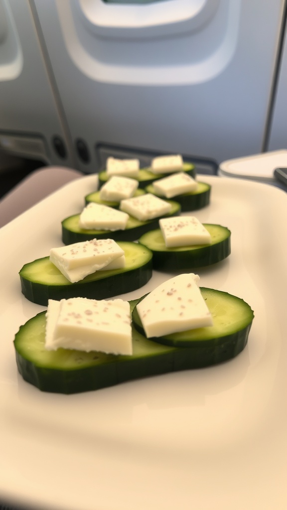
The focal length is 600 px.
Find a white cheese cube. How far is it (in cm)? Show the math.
Pixel: (88, 325)
Edges: (47, 322), (130, 328)
Apparent size = √((130 − 47)² + (328 − 322)²) = 83 px
Physical size ≈ 2.6 cm
Distance from the camera = focal length × physical size ÷ apparent size = 600 × 2.6 ÷ 83 = 18.8 cm
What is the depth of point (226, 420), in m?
0.18
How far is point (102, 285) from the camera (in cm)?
23.2
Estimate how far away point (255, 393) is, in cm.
18.3
